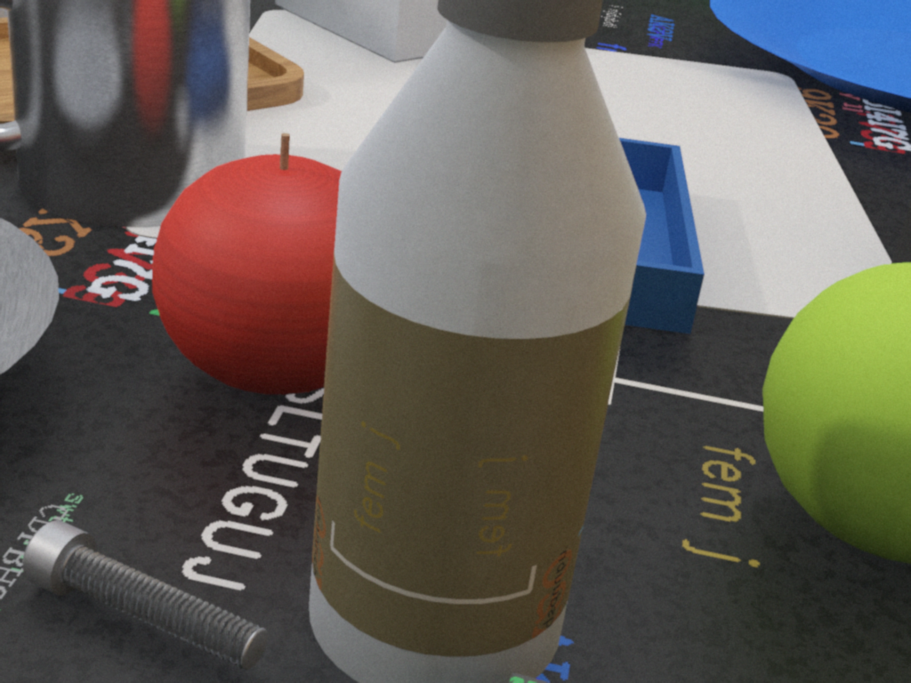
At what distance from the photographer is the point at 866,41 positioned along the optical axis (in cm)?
78.7

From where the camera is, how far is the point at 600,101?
0.791ft

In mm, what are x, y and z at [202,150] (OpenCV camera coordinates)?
(-92, -69, 467)

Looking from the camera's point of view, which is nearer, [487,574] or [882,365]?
[487,574]

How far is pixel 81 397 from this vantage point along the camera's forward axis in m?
0.373

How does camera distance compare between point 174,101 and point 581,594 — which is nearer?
point 581,594

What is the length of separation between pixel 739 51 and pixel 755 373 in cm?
38.0

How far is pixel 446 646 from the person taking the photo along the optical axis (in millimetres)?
276

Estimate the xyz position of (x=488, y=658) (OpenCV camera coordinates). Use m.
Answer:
(0.007, 0.069, 0.280)

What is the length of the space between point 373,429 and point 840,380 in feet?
0.418

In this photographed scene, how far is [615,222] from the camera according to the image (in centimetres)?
23.9

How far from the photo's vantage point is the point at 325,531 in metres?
0.282

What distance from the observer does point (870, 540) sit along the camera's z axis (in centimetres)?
32.7

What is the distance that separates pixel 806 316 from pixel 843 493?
0.159 feet

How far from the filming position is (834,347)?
0.321 metres

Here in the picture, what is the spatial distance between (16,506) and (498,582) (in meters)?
0.135

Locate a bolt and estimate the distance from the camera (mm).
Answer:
(137, 594), 290 mm

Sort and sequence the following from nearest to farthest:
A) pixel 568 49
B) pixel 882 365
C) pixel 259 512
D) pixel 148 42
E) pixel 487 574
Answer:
pixel 568 49 < pixel 487 574 < pixel 882 365 < pixel 259 512 < pixel 148 42
